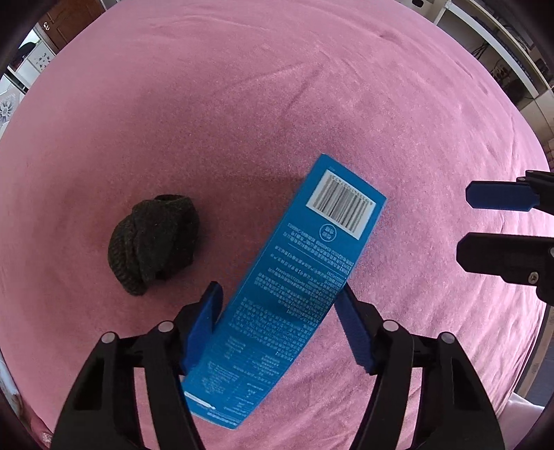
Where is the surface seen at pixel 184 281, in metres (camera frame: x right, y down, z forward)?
(-0.062, 0.033, 0.130)

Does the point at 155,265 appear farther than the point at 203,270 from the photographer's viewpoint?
No

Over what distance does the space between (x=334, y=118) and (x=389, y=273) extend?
0.124 metres

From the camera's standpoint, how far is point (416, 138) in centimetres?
14.8

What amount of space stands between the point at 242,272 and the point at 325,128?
0.396 feet

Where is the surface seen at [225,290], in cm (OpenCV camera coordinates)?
(-3.4, 3.7, 13.0)

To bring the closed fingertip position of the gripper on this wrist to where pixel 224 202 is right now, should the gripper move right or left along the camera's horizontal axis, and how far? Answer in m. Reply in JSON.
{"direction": "left", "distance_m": 0.035}

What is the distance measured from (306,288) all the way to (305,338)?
0.91 inches

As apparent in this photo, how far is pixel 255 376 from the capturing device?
82 mm

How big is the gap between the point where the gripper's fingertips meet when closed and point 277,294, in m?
0.044

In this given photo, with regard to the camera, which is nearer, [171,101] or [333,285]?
[333,285]

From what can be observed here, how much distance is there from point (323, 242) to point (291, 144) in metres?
0.085

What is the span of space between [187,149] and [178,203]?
0.204ft

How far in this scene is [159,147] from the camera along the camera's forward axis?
143mm

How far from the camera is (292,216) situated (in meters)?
0.097

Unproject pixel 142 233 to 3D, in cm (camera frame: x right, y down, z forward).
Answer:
(-6.8, 0.1, 9.2)

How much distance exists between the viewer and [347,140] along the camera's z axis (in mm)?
146

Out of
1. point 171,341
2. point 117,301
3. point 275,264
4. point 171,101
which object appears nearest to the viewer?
point 171,341

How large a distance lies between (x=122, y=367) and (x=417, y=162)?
0.742ft

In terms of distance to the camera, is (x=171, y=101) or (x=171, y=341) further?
(x=171, y=101)

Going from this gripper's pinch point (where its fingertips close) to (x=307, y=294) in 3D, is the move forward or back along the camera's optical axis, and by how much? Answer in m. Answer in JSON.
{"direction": "back", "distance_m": 0.041}

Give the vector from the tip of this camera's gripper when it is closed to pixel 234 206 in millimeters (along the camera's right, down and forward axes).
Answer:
(-28, -51, 7)

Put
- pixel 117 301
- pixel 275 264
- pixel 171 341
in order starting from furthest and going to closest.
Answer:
pixel 117 301
pixel 275 264
pixel 171 341

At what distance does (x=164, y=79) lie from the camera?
0.155 m

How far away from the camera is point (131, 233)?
9.2 centimetres

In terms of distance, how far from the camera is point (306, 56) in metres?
0.159

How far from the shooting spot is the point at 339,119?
5.83 inches
